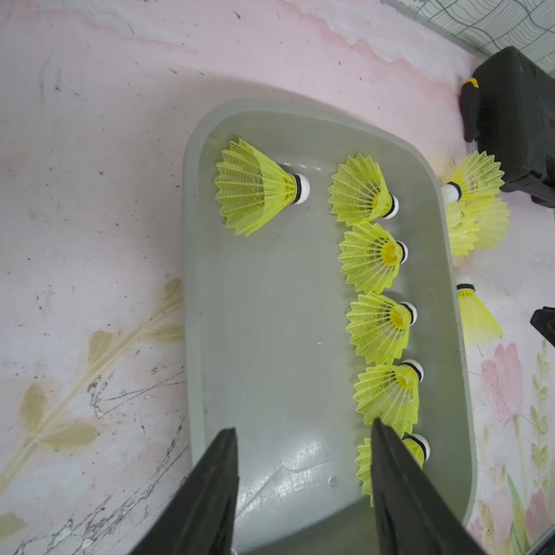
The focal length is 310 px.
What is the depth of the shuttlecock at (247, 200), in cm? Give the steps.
Real span ≈ 6.0 cm
Edge pixels: (232, 227), (272, 161)
Span in pixels = √((272 − 232)² + (227 − 161)²) = 77 px
Depth = focal length × real span / span in pixels = 310 × 6.0 / 77 = 24.2 cm
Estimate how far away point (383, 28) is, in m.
0.403
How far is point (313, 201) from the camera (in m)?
0.306
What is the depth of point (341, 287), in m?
0.312
